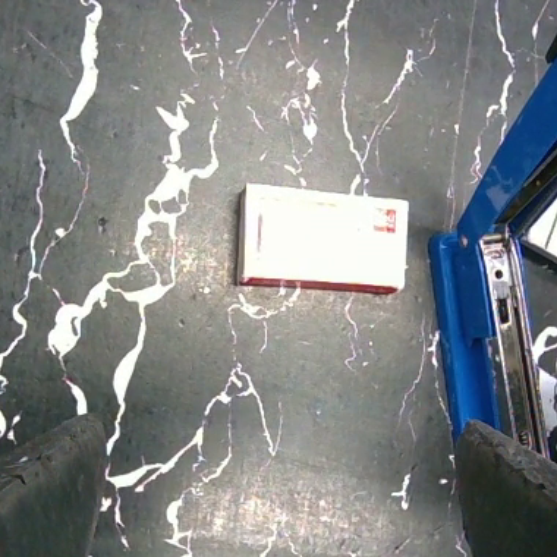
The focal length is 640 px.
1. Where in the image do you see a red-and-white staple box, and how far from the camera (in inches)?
[324, 239], 10.1 inches
